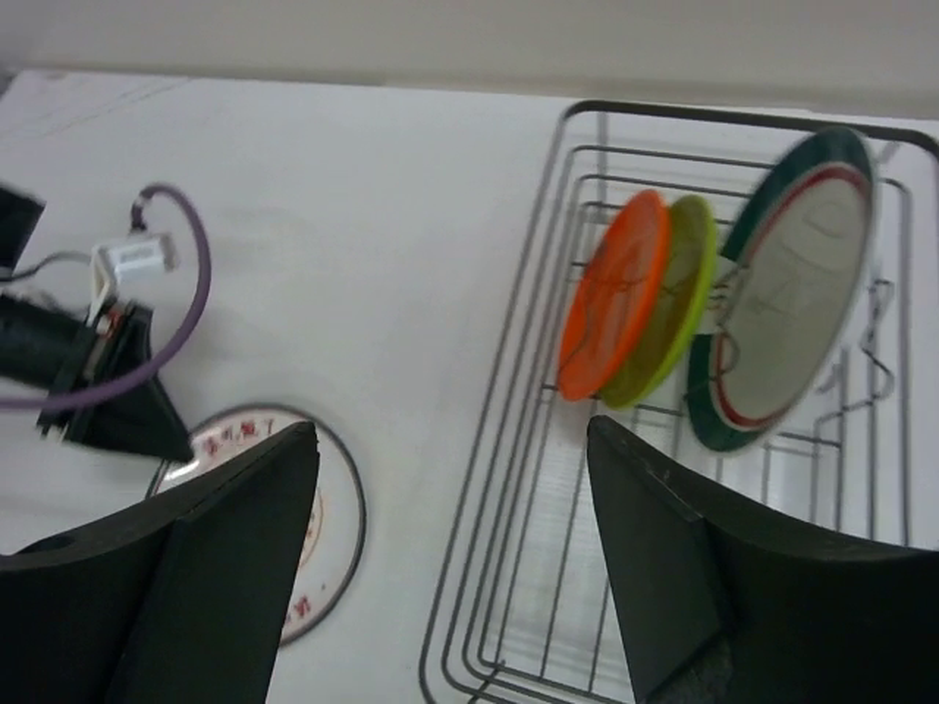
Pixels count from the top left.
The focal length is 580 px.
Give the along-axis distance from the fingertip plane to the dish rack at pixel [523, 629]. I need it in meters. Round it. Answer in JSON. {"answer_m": 0.03}
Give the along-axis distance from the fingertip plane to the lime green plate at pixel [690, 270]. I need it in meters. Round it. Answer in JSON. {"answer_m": 0.16}
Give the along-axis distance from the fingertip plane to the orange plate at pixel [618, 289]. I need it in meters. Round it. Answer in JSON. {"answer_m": 0.19}
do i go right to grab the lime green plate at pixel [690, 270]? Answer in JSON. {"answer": true}
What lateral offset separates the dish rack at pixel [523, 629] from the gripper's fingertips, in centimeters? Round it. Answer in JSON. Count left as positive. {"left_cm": -4}
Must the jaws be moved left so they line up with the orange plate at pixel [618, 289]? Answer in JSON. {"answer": false}
